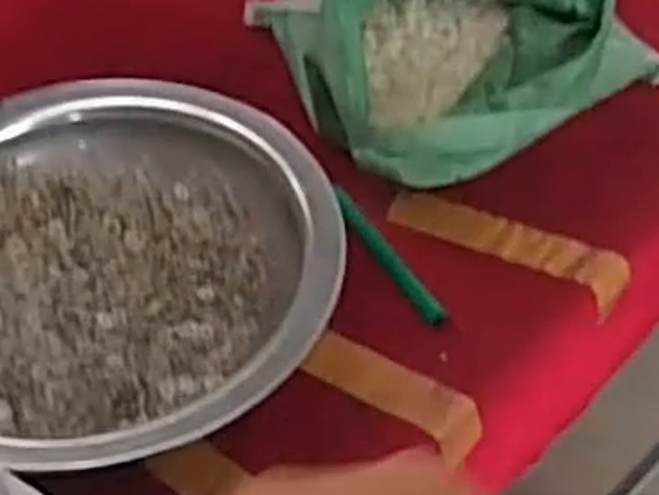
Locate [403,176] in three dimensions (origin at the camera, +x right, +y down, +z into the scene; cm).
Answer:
(4.9, -4.7, 73.1)

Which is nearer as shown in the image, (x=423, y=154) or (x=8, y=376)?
(x=8, y=376)

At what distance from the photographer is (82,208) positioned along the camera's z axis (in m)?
0.700

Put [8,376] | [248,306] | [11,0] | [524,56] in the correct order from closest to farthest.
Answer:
[8,376]
[248,306]
[524,56]
[11,0]

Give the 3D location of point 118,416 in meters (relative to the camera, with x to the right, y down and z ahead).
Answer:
(-0.119, 0.095, 0.614)

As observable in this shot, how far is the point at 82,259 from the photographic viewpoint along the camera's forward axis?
66.9 centimetres

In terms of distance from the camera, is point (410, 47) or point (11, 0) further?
point (11, 0)

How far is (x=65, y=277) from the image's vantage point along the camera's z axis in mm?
656

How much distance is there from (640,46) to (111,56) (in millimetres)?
424

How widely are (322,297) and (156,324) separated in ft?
0.344

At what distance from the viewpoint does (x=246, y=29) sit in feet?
3.005

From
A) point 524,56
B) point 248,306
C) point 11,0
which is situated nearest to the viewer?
point 248,306

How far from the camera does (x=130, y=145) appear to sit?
767mm

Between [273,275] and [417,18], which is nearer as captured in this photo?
[273,275]

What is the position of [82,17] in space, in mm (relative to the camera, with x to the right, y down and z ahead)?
(-213, -198, 940)

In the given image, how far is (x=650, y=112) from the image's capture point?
84.4cm

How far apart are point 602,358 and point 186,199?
0.316 metres

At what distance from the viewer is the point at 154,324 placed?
65.5cm

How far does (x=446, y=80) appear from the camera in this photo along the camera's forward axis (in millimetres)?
825

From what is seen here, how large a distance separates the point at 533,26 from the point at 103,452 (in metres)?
0.425

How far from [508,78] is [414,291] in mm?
175

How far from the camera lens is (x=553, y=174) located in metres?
0.828

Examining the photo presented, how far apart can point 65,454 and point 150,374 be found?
8.6cm
